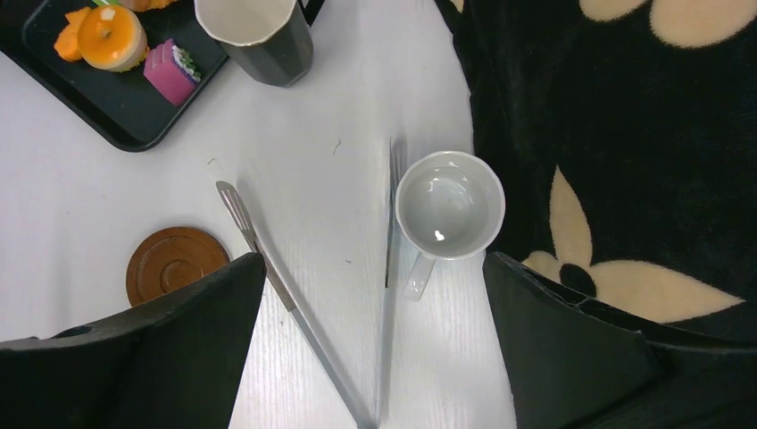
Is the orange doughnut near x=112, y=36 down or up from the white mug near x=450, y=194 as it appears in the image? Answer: up
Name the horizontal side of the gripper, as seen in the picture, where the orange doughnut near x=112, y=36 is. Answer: left
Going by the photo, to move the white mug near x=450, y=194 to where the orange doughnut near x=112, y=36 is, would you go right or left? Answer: left
